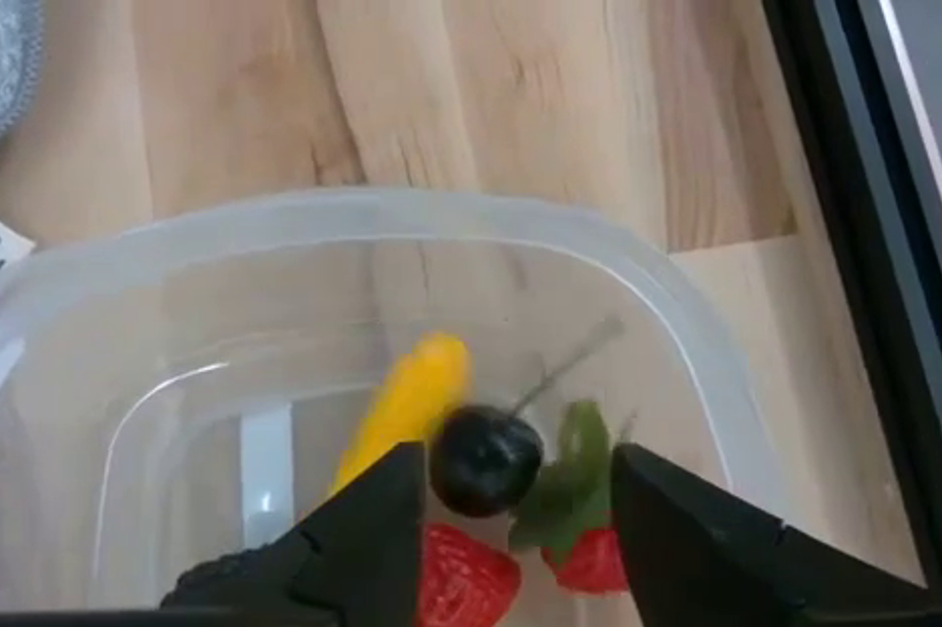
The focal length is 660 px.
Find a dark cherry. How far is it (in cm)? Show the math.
Position in the image: (487, 449)
Opposite edges: (458, 510), (507, 411)
Apparent span = √((507 - 458)² + (510 - 411)²) = 110 px
Actual span ≈ 2.4 cm
Distance from the camera = focal length · actual span / apparent span = 660 · 2.4 / 110 = 14.4 cm
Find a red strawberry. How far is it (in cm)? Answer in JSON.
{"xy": [468, 585], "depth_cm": 13.3}
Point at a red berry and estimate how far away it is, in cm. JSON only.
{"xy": [589, 571], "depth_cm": 14.0}
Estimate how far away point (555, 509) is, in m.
0.141
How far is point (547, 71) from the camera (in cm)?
18.9
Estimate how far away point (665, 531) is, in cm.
8.3
